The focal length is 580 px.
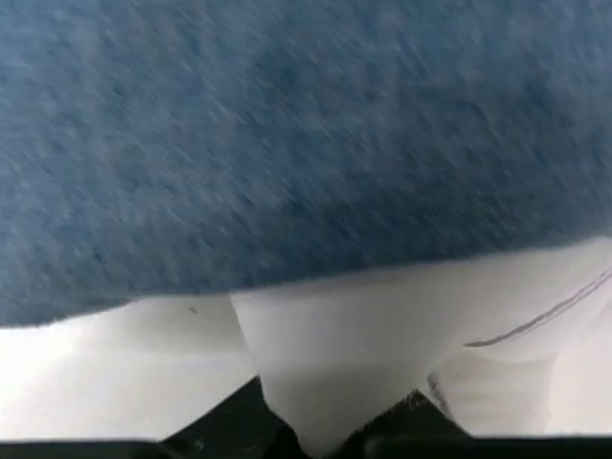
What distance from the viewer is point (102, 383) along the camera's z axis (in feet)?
1.10

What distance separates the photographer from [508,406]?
20.5cm

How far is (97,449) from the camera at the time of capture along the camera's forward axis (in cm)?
3.4

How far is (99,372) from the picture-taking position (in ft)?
1.10

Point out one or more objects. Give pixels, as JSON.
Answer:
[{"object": "white pillow", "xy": [371, 330]}, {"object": "pillowcase", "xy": [327, 89]}]

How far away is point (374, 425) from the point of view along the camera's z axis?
0.264 ft

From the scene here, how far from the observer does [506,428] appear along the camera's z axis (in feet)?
0.68

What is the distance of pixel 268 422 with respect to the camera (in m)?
0.08

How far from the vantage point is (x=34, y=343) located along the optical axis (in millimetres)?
363
